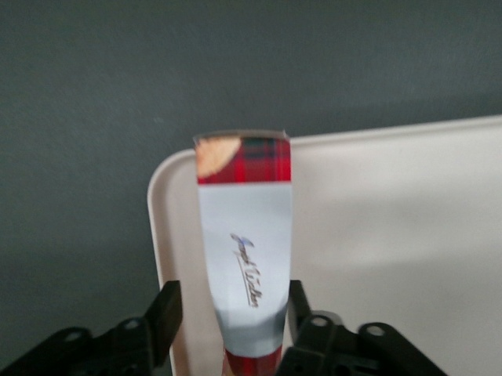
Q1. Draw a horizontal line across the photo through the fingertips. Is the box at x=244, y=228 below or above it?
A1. above

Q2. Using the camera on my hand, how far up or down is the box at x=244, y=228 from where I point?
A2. 1.7 in up

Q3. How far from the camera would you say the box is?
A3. 4.9 in

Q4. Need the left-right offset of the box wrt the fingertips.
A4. 0.3 in right

